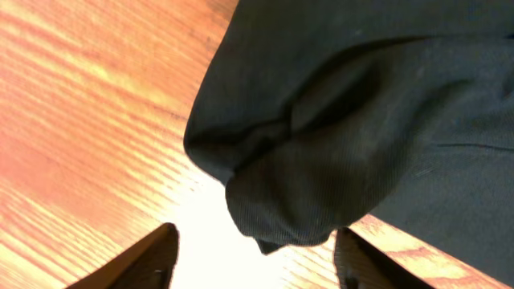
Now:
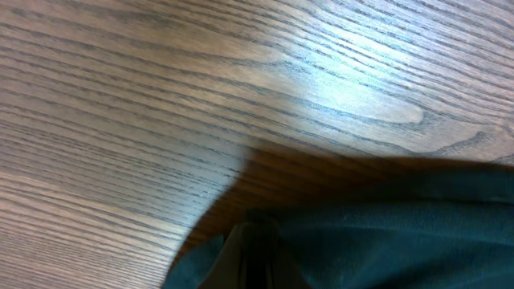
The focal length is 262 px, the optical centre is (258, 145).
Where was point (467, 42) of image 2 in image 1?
out of view
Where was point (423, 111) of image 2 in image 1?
out of view
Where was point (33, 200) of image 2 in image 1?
out of view
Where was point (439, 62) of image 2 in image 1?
out of view
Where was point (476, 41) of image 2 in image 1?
out of view
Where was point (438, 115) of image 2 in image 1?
out of view
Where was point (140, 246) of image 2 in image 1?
out of view
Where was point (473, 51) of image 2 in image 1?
out of view
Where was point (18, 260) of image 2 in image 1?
out of view
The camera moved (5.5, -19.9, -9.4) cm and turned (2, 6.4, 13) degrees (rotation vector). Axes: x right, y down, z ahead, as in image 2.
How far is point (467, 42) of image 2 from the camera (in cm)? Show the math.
Same point in image 1: out of view, so can't triangulate
Depth ≈ 13.4 cm
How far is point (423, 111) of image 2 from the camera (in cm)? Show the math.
Same point in image 1: out of view, so can't triangulate
Depth ≈ 14.6 cm
